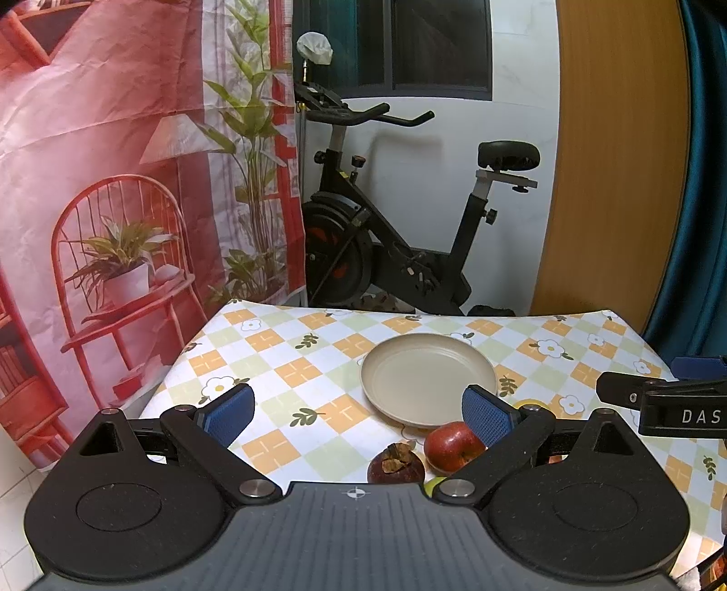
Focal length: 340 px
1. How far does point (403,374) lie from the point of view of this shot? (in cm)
48.3 cm
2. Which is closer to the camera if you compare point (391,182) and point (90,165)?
Point (90,165)
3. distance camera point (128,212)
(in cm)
68.3 cm
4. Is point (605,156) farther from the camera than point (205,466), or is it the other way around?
Point (605,156)
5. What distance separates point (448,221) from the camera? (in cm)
136.3 cm
